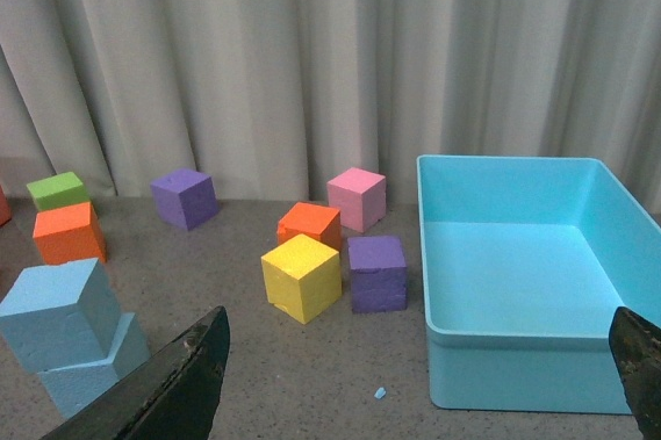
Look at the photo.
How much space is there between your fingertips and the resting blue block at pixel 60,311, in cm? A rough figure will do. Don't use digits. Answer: Thirty-three centimetres
